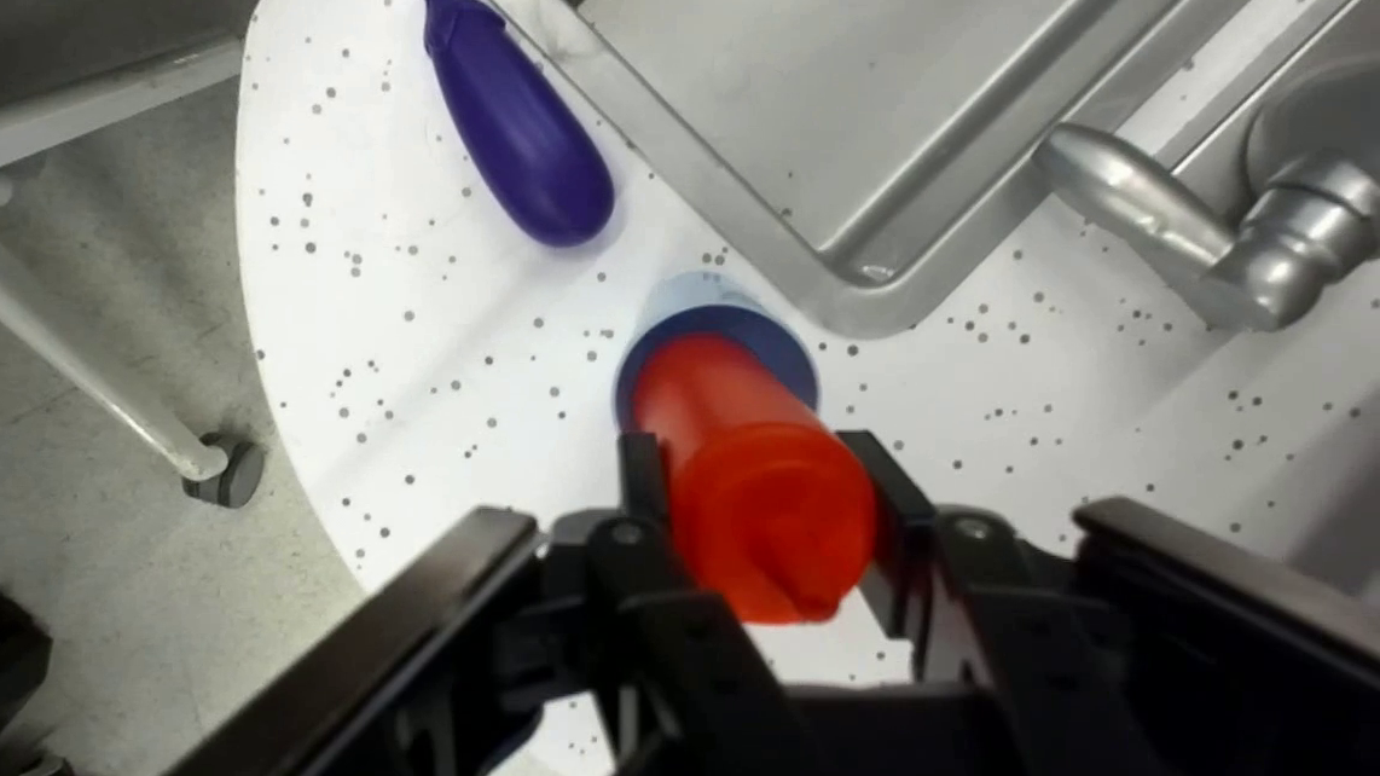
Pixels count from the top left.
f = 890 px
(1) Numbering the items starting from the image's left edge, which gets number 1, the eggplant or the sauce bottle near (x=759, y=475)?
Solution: the eggplant
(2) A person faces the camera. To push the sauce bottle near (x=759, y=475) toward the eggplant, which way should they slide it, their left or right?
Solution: right
